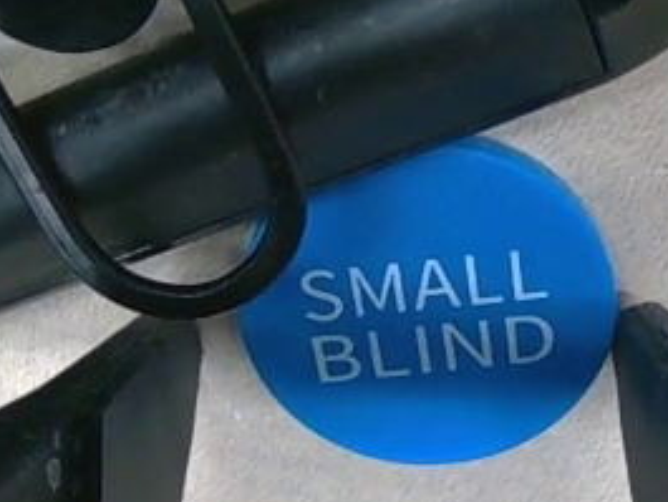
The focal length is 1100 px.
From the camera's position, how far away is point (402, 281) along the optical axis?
5.49 inches

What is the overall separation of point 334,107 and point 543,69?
0.022 meters

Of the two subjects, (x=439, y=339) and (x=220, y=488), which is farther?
(x=220, y=488)

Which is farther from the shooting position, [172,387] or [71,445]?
[172,387]

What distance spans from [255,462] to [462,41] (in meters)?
0.082

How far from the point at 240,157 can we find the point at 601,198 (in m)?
0.051

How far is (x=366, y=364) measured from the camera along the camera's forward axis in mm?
146

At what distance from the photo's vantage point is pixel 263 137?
0.112m

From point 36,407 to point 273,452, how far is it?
0.063 m

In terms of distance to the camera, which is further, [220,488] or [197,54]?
[220,488]

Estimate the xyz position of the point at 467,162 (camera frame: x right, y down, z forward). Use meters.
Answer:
(0.016, -0.011, 0.131)

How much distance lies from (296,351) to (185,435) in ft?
0.059

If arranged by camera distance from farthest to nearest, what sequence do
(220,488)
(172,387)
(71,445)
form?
(220,488)
(172,387)
(71,445)

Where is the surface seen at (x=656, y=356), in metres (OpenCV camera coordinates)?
(0.037, 0.012, 0.125)

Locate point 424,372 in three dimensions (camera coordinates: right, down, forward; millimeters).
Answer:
(12, 16, 146)

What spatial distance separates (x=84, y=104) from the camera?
0.117 m

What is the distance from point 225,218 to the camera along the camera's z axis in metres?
0.123

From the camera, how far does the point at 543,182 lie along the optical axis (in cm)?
13.3

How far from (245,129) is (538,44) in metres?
0.031

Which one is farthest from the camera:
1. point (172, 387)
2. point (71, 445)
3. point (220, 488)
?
point (220, 488)

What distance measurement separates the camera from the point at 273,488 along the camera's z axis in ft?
0.556

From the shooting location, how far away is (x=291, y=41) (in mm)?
111

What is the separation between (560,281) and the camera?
0.456ft
